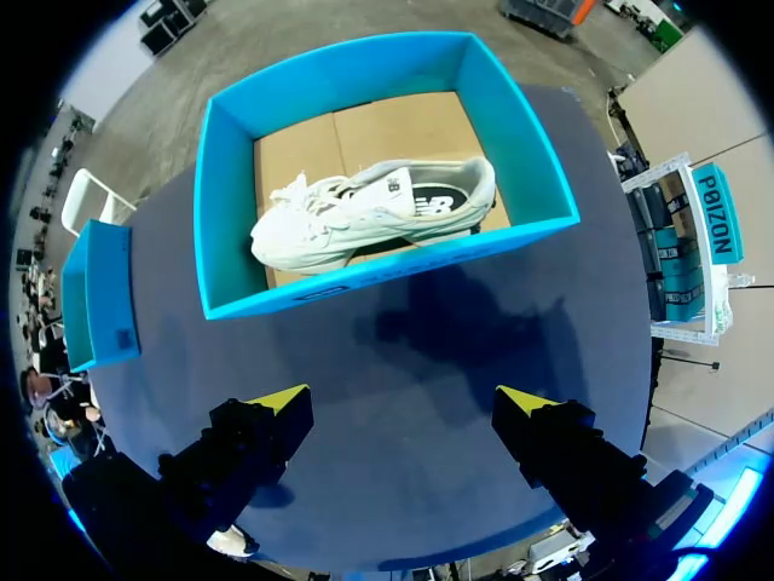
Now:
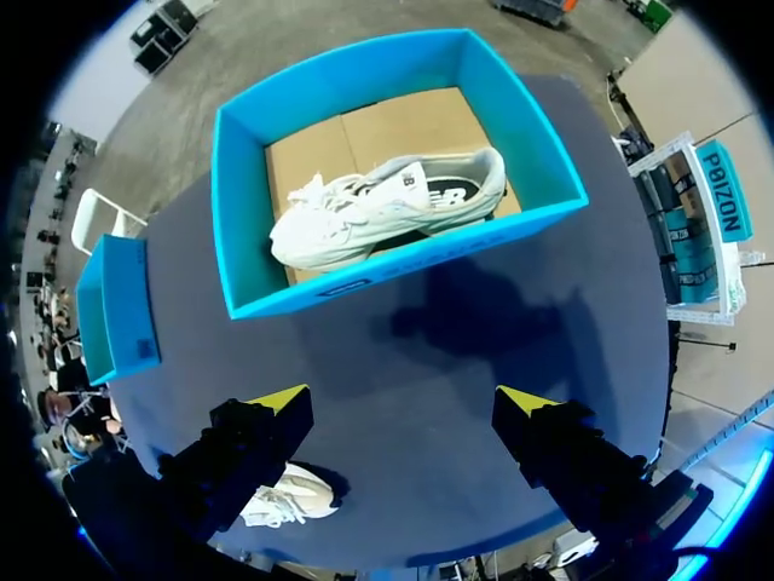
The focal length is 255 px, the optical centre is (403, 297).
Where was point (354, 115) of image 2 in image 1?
[348, 114]
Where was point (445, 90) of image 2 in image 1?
[442, 94]
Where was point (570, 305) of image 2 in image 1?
[552, 317]
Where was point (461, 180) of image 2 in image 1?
[449, 188]
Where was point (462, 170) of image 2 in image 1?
[451, 178]
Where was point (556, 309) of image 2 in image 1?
[539, 320]
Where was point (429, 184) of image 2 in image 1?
[415, 191]
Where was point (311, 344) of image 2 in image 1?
[287, 346]
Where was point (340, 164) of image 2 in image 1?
[327, 163]
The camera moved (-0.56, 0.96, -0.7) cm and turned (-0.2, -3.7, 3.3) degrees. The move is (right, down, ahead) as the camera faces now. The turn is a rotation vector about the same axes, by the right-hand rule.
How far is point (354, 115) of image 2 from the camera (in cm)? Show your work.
In image 1: (348, 114)
Lens distortion: too large to triangulate
Depth by eye: about 33.5 cm
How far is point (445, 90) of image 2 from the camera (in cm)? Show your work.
In image 1: (442, 94)
Lens distortion: too large to triangulate
Depth by eye: about 32.8 cm
